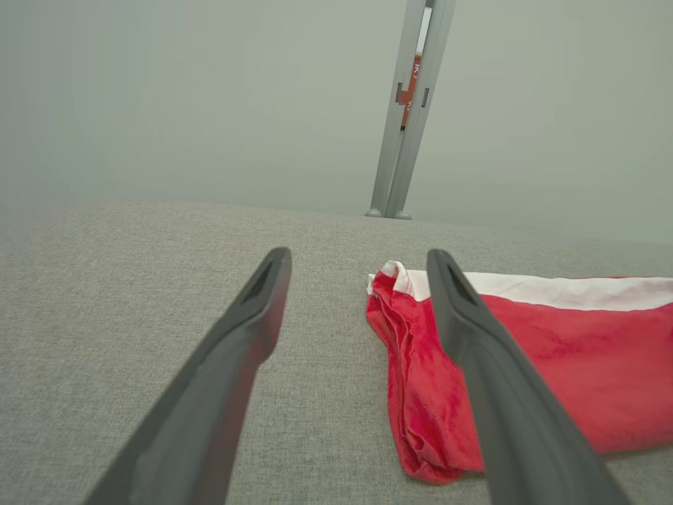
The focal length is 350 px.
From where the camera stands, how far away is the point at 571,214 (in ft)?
2.571

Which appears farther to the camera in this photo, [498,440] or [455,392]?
[455,392]

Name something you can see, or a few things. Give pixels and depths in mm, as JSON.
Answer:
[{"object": "grey metal post", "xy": [419, 116], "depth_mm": 653}, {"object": "plain pale wall", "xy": [109, 92], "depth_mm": 602}]

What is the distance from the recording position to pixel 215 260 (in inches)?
12.21

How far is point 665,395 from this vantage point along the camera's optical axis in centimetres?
18.9

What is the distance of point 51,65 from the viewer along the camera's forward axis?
0.573 meters

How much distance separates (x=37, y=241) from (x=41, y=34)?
47.3cm

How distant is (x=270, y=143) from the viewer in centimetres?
66.8

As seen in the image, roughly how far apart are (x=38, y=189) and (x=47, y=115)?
0.160 metres

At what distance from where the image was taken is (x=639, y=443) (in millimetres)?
182

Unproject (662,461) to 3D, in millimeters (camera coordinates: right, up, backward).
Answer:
(197, -127, -194)

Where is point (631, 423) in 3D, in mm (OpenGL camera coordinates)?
(161, -94, -179)

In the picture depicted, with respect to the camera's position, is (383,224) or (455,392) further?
(383,224)

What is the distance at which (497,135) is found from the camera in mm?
676

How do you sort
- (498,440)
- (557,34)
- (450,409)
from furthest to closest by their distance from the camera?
(557,34) > (450,409) > (498,440)

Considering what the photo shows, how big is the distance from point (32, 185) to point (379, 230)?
28.67 inches

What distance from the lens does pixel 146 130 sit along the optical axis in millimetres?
642

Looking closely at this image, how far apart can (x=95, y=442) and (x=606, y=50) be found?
89.7 cm
